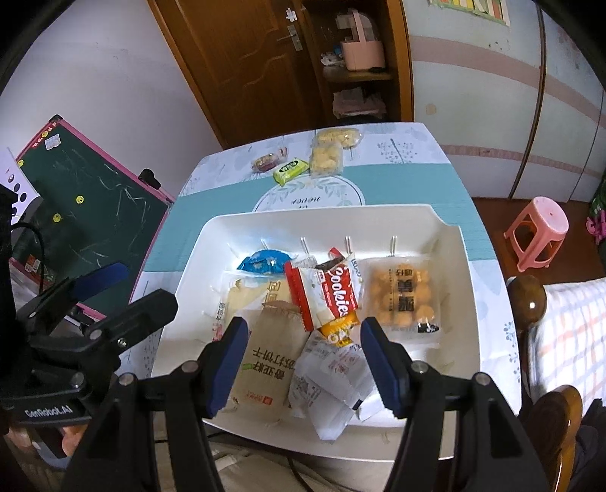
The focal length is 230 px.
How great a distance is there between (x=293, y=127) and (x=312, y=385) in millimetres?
1713

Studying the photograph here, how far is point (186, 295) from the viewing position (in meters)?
0.260

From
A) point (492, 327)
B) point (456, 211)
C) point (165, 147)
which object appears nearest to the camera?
point (492, 327)

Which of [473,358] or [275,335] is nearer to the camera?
[473,358]

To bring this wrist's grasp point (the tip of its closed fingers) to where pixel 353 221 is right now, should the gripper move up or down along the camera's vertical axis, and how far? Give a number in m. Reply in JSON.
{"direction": "up", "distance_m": 0.083}

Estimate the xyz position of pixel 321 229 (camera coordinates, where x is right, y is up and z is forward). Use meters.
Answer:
(0.023, 0.039, 0.289)

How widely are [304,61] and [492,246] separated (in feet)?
4.844

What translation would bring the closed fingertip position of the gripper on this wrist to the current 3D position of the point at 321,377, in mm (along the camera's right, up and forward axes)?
(14, -60, 43)

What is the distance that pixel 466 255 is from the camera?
0.179 metres

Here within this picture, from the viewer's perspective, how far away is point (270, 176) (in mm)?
472

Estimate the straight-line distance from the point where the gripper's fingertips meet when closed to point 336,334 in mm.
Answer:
128

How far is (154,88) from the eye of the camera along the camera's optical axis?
2.850 feet

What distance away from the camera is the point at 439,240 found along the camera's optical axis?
246 millimetres

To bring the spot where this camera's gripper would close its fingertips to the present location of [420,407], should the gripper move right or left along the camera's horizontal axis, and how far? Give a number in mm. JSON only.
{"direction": "right", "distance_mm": 35}

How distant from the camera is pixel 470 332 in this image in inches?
6.09

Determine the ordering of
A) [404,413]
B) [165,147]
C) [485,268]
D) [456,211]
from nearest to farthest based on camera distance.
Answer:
[404,413] → [485,268] → [456,211] → [165,147]

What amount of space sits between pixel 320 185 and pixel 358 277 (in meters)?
0.227

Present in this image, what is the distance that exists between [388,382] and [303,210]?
22.4cm

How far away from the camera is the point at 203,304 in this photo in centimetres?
28.9

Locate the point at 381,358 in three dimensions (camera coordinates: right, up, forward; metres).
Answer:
(0.032, -0.040, 0.085)

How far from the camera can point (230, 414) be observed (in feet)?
0.649

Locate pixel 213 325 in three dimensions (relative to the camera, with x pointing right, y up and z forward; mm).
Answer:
(-127, -92, 301)

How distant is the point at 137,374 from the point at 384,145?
670 millimetres

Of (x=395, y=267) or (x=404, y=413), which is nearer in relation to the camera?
(x=404, y=413)

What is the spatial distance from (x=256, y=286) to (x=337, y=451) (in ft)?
0.714

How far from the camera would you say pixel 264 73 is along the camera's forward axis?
1.133 metres

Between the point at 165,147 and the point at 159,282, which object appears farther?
the point at 165,147
